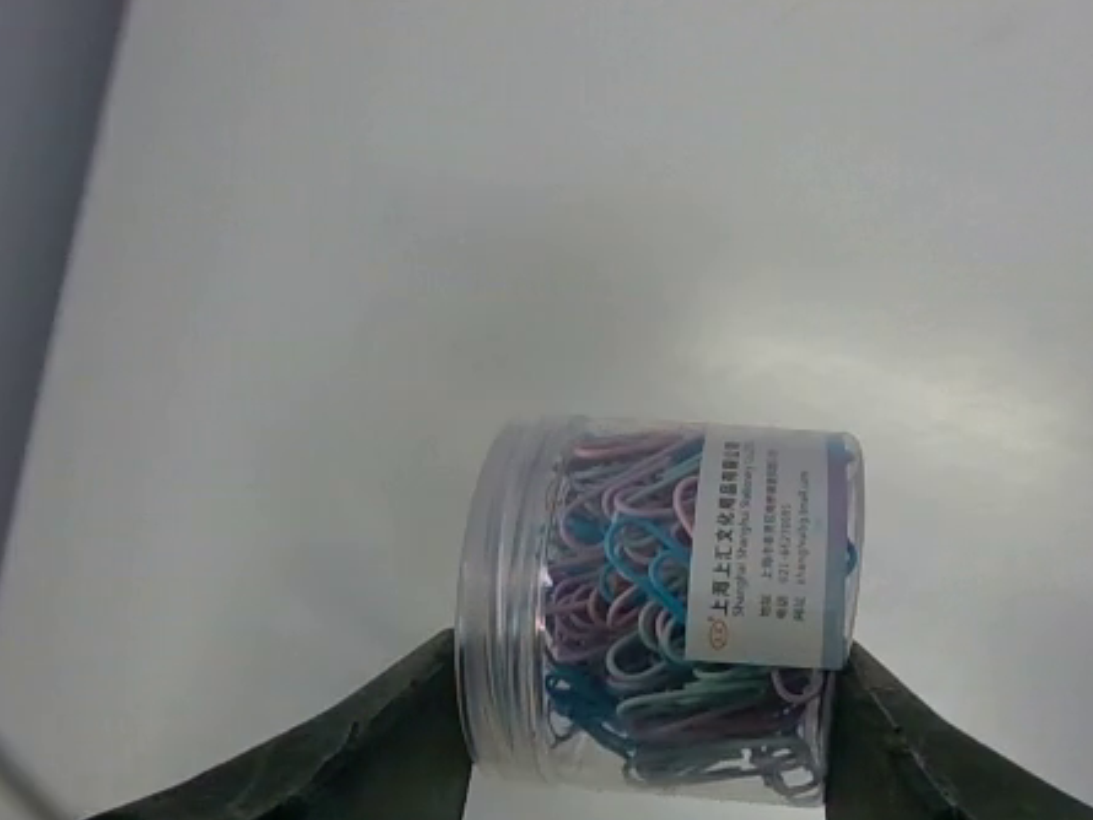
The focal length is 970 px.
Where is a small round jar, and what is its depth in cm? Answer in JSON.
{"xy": [659, 587], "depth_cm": 12.3}
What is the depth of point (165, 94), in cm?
59.3
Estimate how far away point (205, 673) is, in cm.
55.4
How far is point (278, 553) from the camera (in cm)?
52.3
